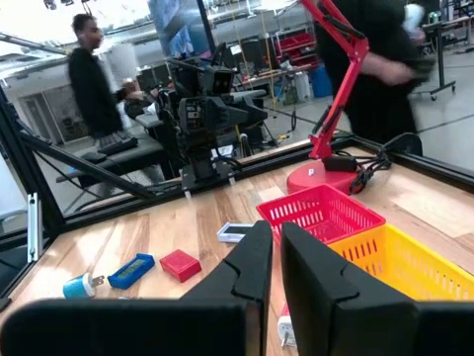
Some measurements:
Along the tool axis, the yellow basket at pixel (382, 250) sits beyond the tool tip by 8 inches.
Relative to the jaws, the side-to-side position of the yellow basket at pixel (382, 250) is 5 inches right.
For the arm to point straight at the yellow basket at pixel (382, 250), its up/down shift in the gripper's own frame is 5 inches down.
